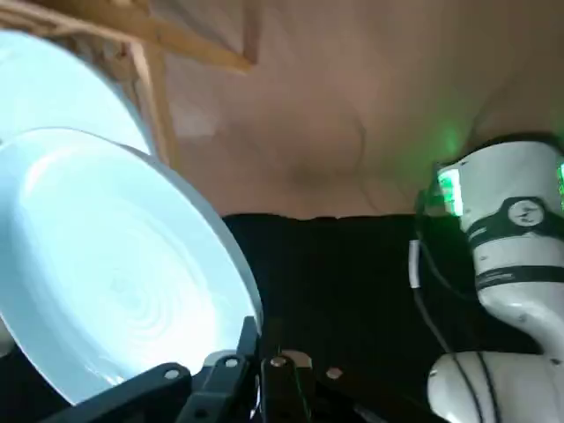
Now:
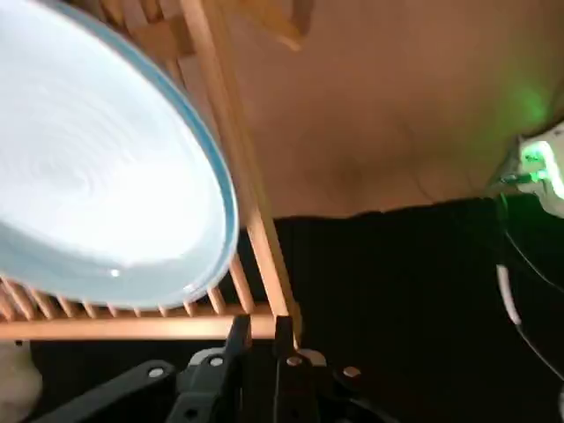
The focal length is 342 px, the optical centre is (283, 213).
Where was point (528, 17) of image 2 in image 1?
[422, 73]
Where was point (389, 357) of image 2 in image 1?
[321, 341]
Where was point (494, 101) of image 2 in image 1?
[413, 133]
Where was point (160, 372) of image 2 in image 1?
on the gripper
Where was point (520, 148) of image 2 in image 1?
[438, 173]
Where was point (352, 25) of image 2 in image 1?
[290, 64]
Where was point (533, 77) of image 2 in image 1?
[439, 118]
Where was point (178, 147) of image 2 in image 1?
[123, 141]
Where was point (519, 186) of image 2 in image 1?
[449, 207]
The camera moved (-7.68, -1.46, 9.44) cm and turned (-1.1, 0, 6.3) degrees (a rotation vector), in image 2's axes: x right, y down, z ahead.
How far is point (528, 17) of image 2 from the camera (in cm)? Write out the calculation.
Same point in image 1: (422, 73)
Lens distortion: small
Without the rotation = (422, 73) rotated by (1.1, 0, -6.3) degrees = (406, 51)
Parallax in x = 406 − 528 = -122 px
Pixels from centre = 406 − 283 = 123 px
Depth = (focal length × move right − pixels from centre × move ahead) / parallax = (342 × (-7.68) − 123 × 9.44) / (-122) = (-2626.56 − 1161.12) / (-122) = -3787.68 / (-122) = 31.0 cm
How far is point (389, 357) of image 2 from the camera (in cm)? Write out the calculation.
Same point in image 1: (321, 341)
Lens distortion: small
Without the rotation = (321, 341) rotated by (1.1, 0, -6.3) degrees = (334, 329)
Parallax in x = 334 − 389 = -55 px
Pixels from centre = 334 − 283 = 51 px
Depth = (focal length × move right − pixels from centre × move ahead) / parallax = (342 × (-7.68) − 51 × 9.44) / (-55) = (-2626.56 − 481.44) / (-55) = -3108 / (-55) = 56.5 cm
